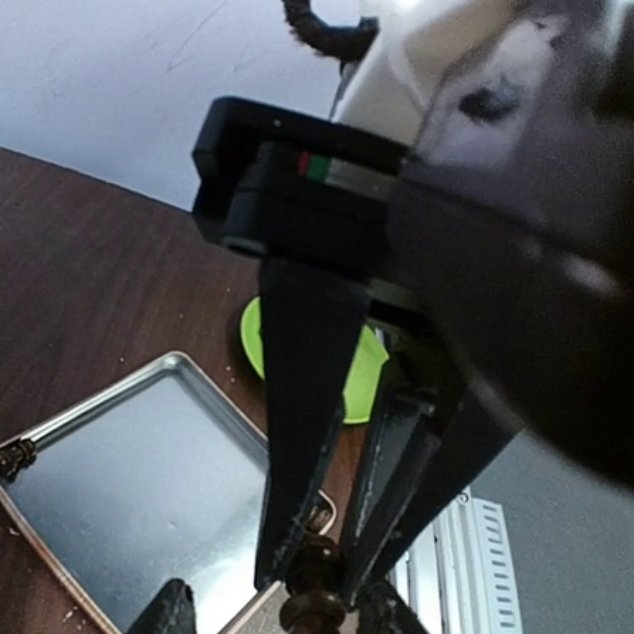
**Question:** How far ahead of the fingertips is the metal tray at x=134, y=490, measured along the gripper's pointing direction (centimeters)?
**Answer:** Close to 15.5 centimeters.

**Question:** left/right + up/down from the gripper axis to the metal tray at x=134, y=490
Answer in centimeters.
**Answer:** It's 8.9 centimeters to the left and 10.4 centimeters down in the gripper's frame.

